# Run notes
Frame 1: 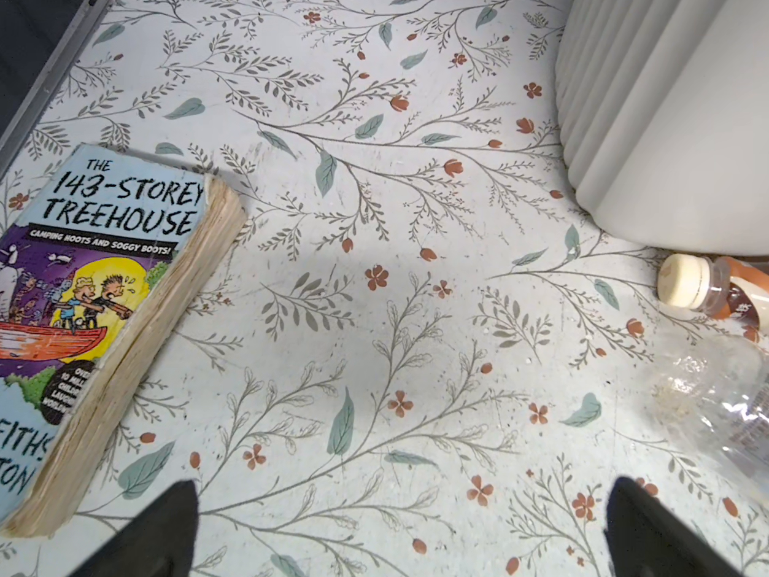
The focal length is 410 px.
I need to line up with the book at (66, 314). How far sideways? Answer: Left by 189 mm.
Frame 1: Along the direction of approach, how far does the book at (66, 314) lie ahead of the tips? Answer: 142 mm.
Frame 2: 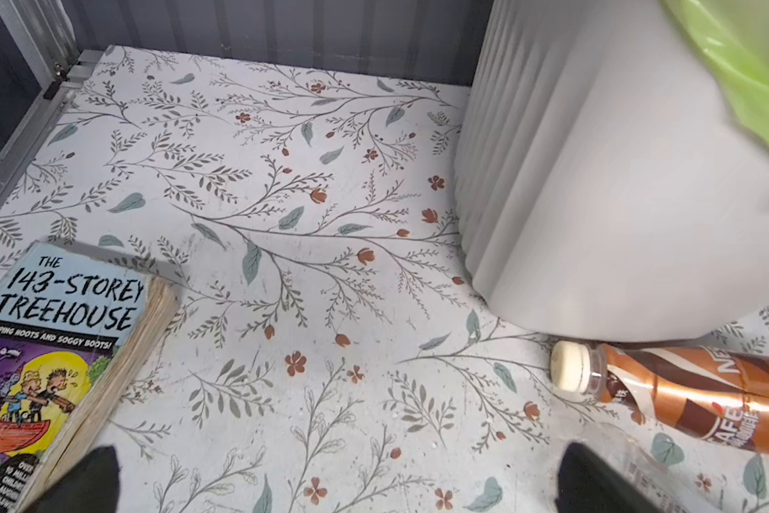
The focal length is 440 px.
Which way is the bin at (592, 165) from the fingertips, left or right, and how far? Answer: Right by 121 mm.
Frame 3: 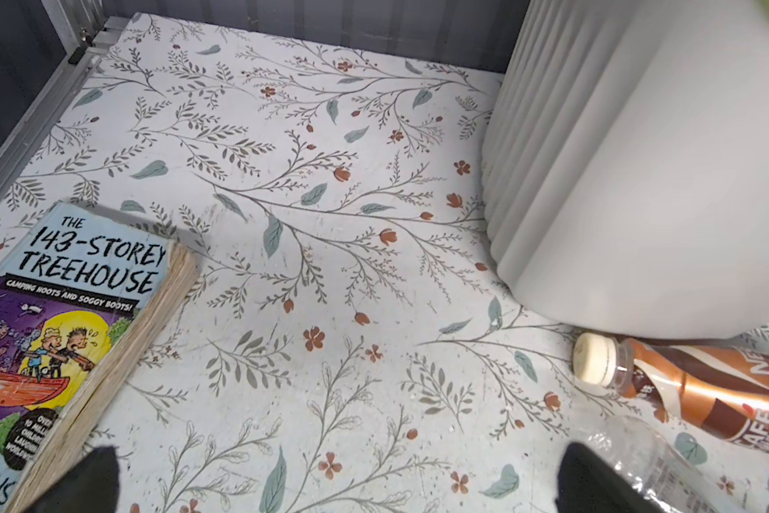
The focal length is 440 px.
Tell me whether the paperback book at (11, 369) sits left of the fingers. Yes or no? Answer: Yes.
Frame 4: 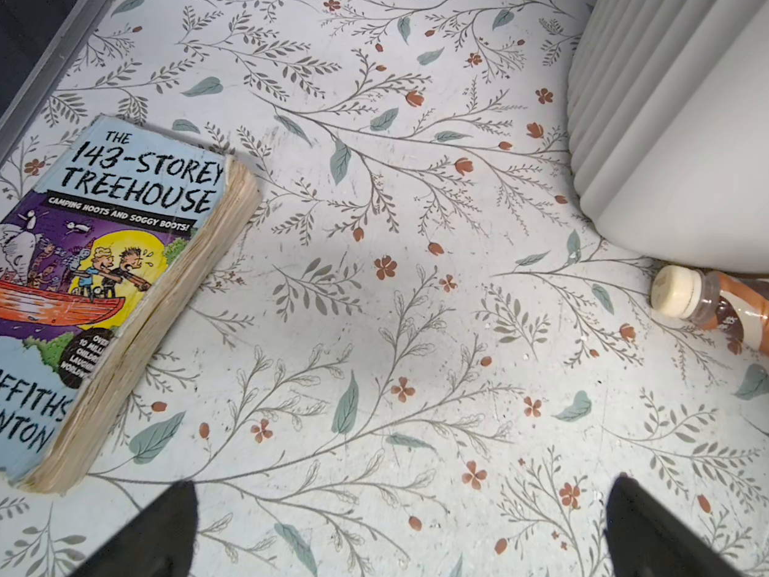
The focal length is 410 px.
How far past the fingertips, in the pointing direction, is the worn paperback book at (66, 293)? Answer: 149 mm.
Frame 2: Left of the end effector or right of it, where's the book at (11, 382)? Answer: Left.
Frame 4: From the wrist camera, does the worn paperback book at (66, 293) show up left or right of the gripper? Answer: Left.
